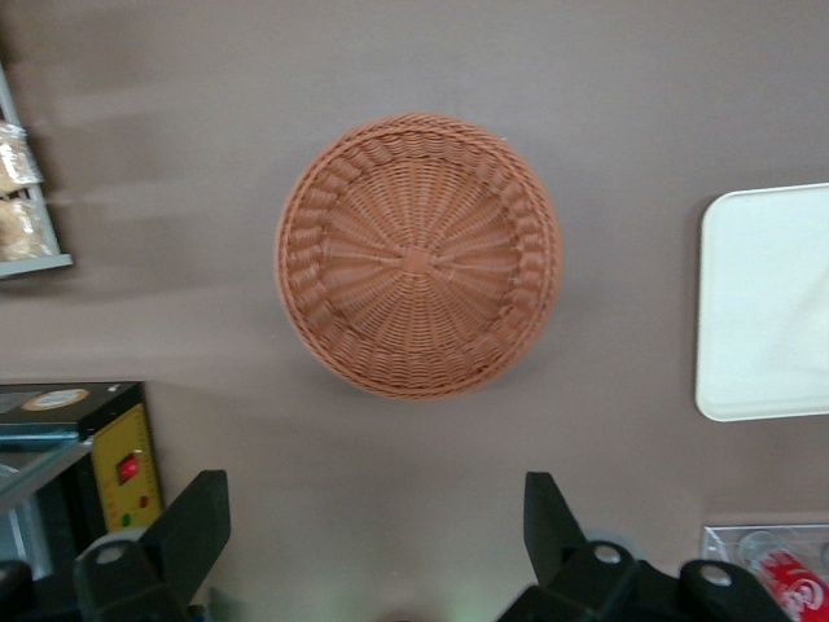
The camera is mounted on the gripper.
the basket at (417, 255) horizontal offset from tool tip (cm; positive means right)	+1.4
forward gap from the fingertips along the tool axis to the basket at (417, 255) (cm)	40.7
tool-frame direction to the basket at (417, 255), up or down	up
